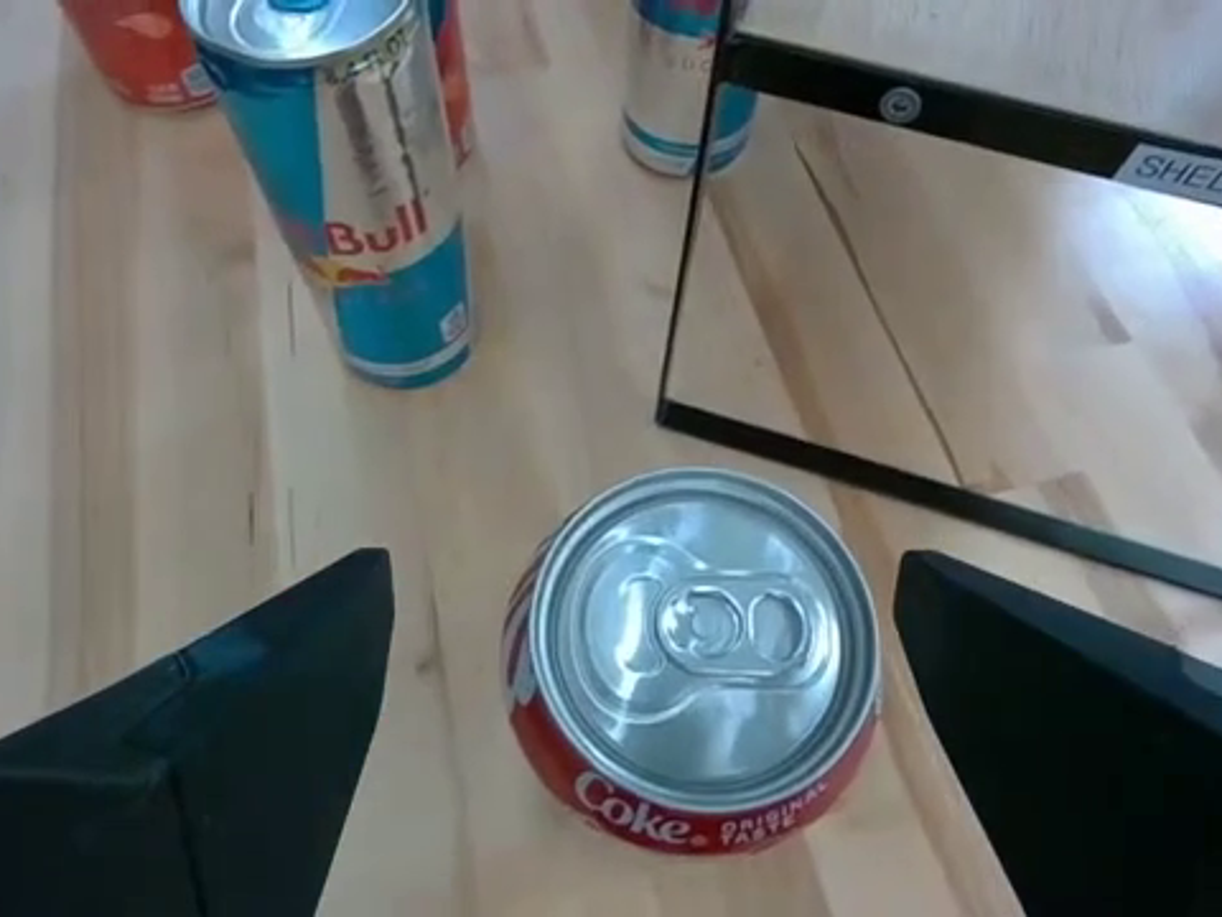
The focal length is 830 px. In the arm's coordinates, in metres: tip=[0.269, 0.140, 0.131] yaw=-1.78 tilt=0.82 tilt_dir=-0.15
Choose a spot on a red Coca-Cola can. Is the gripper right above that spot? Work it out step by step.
Red Coca-Cola can: at (691, 648)
Going straight down, the gripper lands at: (664, 626)
Error right in the picture ≈ 0.004 m
Error up in the picture ≈ -0.003 m
Picture right, in the arm's axes = (cos(yaw), sin(yaw)) = (cos(-1.78), sin(-1.78)) = (-0.208, -0.978)
Picture up, in the arm's axes = (-sin(yaw), cos(yaw)) = (0.978, -0.208)
Move = error right * picture right + error up * picture up = 0.004 * (-0.208, -0.978) + (-0.003) * (0.978, -0.208) = (-0.004, -0.003) m
New position = tip + move = (0.269, 0.140) + (-0.004, -0.003) = (0.265, 0.137) m
Length of the move = sqrt((-0.004)^2 + (-0.003)^2) = 0.005 m
Lined up (within 0.02 m)? 0.005 < 0.02, so yes
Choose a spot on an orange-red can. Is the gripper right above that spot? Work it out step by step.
Orange-red can: at (148, 67)
Going straight down, the gripper lands at: (664, 626)
Error right in the picture ≈ -0.193 m
Error up in the picture ≈ 0.247 m
Picture right, in the arm's axes = (cos(yaw), sin(yaw)) = (cos(-1.78), sin(-1.78)) = (-0.208, -0.978)
Picture up, in the arm's axes = (-sin(yaw), cos(yaw)) = (0.978, -0.208)
Move = error right * picture right + error up * picture up = -0.193 * (-0.208, -0.978) + 0.247 * (0.978, -0.208) = (0.282, 0.137) m
New position = tip + move = (0.269, 0.140) + (0.282, 0.137) = (0.551, 0.277) m
Length of the move = sqrt(0.282^2 + 0.137^2) = 0.314 m
Lined up (within 0.02 m)? 0.314 >= 0.02, so no
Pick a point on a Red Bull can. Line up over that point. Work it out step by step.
Red Bull can: at (319, 64)
Going straight down, the gripper lands at: (664, 626)
Error right in the picture ≈ -0.069 m
Error up in the picture ≈ 0.118 m
Picture right, in the arm's axes = (cos(yaw), sin(yaw)) = (cos(-1.78), sin(-1.78)) = (-0.208, -0.978)
Picture up, in the arm's axes = (-sin(yaw), cos(yaw)) = (0.978, -0.208)
Move = error right * picture right + error up * picture up = -0.069 * (-0.208, -0.978) + 0.118 * (0.978, -0.208) = (0.130, 0.043) m
New position = tip + move = (0.269, 0.140) + (0.130, 0.043) = (0.399, 0.183) m
Length of the move = sqrt(0.130^2 + 0.043^2) = 0.137 m
Lined up already (within 0.02 m)? 0.137 >= 0.02, so no
